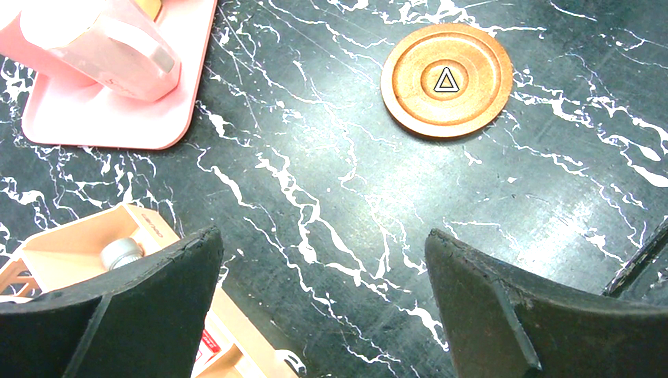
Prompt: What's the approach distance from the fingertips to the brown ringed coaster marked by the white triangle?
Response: I'd say 18.5 cm.

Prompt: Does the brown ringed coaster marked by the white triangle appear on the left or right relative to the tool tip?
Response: Looks like right.

